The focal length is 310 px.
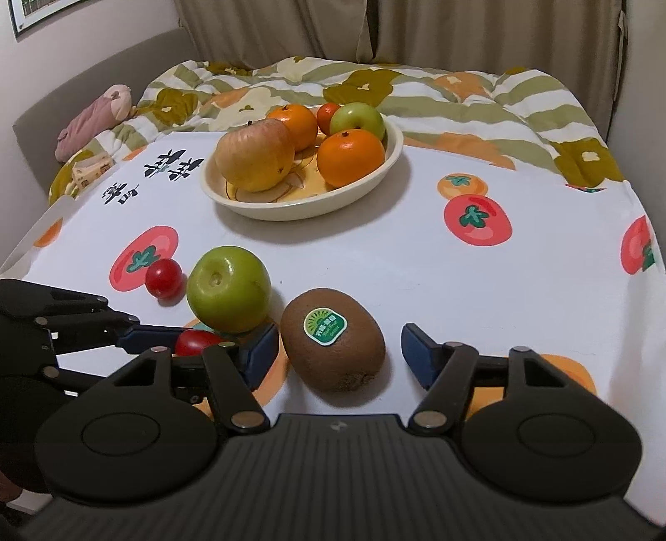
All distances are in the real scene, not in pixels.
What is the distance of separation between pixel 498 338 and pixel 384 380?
7.4cm

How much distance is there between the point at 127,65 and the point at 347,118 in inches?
58.62

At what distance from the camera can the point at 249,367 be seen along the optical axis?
99mm

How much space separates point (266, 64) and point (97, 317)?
5.496 ft

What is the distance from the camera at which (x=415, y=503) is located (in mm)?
35

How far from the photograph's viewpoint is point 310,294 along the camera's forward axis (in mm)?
163

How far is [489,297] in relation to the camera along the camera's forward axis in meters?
0.186

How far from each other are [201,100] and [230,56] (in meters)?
0.572

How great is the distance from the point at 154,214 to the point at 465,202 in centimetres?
31.9

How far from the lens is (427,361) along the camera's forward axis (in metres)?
0.103

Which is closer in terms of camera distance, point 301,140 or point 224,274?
point 224,274

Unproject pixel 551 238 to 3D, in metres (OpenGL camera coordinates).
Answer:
(0.175, 0.015, -0.209)

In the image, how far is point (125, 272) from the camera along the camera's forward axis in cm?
24.7

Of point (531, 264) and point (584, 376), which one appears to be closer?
point (584, 376)

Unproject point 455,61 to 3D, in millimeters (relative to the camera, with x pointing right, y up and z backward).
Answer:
(489, 803, -1032)

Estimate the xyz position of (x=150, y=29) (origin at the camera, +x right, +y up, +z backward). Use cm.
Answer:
(-101.7, 123.9, -112.0)

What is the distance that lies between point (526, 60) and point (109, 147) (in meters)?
1.633

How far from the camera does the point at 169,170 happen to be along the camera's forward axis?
0.370 metres

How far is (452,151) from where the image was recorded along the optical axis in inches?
24.15

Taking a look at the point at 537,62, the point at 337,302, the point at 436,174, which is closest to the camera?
the point at 337,302

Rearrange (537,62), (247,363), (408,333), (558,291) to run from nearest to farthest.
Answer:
(247,363)
(408,333)
(558,291)
(537,62)

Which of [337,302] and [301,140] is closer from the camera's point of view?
[337,302]

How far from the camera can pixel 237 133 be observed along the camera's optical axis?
243 millimetres
